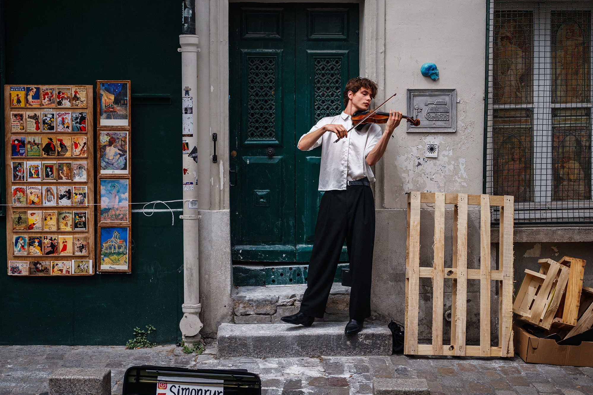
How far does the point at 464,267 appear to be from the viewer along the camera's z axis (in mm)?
5283

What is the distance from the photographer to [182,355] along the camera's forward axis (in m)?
5.41

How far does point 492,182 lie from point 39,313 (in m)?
4.19

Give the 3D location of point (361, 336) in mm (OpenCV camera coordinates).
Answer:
(534, 1148, 5334)

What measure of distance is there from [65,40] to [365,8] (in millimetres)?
2652

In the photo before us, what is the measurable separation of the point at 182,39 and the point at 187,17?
0.20 m

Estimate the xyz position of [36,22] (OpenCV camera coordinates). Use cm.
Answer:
(-226, -152, 538)

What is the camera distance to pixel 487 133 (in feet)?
18.7

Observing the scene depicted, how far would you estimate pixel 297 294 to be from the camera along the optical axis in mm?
5667

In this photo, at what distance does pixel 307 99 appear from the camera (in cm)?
581

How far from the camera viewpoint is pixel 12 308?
18.2 feet

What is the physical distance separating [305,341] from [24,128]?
3.01m

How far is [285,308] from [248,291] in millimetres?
375

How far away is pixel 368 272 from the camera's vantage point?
5309 millimetres

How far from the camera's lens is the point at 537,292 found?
5.49 m

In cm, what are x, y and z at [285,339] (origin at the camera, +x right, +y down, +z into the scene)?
(-9, 116, 529)

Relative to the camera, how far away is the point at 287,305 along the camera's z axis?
5.65 m

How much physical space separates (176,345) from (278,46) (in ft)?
9.31
